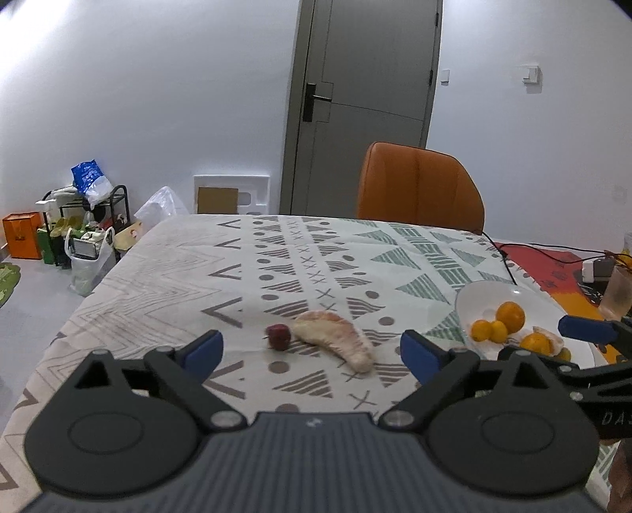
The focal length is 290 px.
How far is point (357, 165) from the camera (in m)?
1.714
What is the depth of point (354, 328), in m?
0.278
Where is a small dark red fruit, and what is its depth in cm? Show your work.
Pixel: (279, 335)
Edges: (275, 324), (283, 350)
Size in pixels = √((283 - 275)² + (350 - 324)²) = 27 px
True size ≈ 2.5 cm
Distance = focal length · true size / size in pixels = 290 · 2.5 / 27 = 26.9 cm
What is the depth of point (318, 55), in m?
1.365
